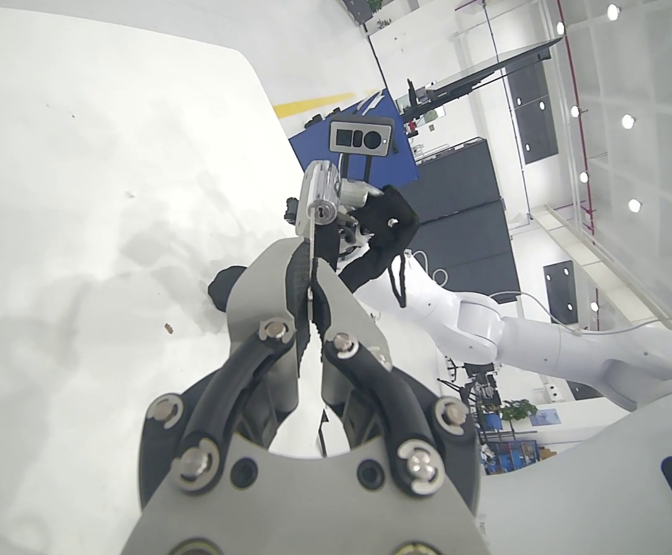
Checking: how far is the spot at (x=413, y=336) from the spot at (x=4, y=102)? Give it in feet. 15.2
The spot at (x=345, y=341) nearer to the lens than the spot at (x=355, y=61)? Yep
Distance of the spot at (x=413, y=336) from the lens? Give it in feet. 14.8
In this picture, how far from the camera is the spot at (x=4, y=102)? Give it in feet. 0.6
With the spot at (x=387, y=371) as zero, what's the depth of the spot at (x=342, y=57)? Give it in feet. 13.9
How far off is the spot at (x=435, y=197) from whoever took this picture? Give it in feet. 13.3
distance the spot at (x=387, y=371) and the spot at (x=355, y=61)
Give it in feet. 19.5
